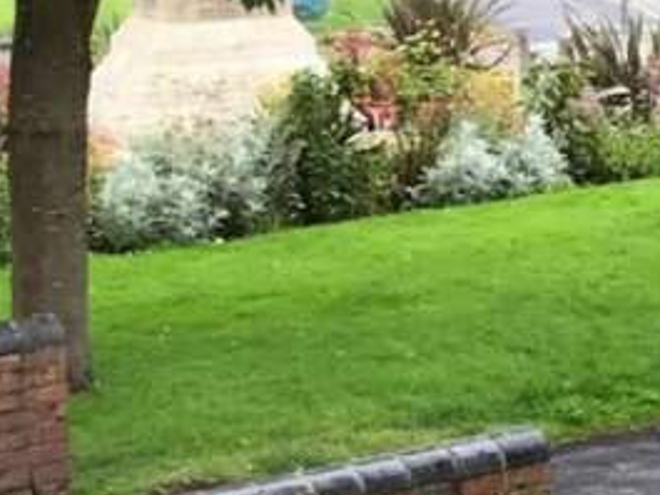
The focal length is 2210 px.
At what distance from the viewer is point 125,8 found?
26135mm

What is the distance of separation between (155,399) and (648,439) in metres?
2.27

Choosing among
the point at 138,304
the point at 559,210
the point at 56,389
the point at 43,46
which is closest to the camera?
the point at 56,389

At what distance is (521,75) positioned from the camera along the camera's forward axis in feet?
56.0

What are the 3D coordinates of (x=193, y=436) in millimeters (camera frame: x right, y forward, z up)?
(-588, 9492, -812)

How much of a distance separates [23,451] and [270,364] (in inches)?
92.0

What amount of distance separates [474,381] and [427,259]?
3.16 m

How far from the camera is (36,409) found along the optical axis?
28.1ft

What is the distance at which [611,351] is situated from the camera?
1070cm

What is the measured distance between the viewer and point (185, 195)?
14.4 meters

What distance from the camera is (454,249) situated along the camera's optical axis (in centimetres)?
1357

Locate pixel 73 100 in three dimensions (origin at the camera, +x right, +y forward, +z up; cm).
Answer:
(-119, 1021, 68)

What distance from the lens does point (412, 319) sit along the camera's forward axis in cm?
1160

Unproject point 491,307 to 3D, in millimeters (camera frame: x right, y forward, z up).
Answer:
(859, 11791, -317)

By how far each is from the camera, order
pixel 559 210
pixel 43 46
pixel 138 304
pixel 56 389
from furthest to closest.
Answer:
pixel 559 210 > pixel 138 304 > pixel 43 46 > pixel 56 389

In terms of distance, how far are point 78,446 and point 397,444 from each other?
137 cm

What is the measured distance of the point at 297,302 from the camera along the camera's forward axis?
12.2 metres

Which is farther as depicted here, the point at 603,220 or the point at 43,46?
the point at 603,220

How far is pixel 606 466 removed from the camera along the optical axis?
904cm

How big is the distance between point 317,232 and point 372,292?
2.14 metres

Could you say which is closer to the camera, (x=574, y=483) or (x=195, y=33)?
(x=574, y=483)

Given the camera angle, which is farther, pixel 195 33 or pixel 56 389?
pixel 195 33

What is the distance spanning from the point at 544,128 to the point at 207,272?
4.08 meters
